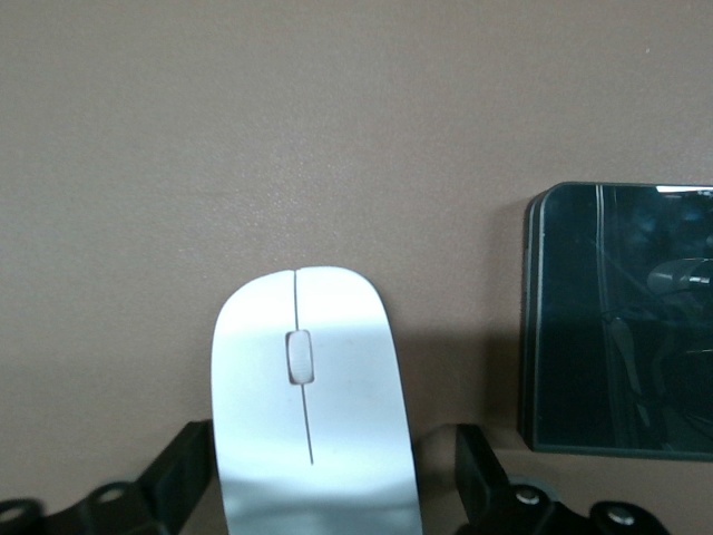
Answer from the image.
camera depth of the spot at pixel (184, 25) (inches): 6
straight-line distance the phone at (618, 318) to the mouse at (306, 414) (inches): 4
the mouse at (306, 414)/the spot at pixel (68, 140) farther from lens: spot at pixel (68, 140)
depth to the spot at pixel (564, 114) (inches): 6
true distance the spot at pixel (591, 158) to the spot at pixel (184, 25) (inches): 6
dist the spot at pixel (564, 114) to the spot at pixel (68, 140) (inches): 7
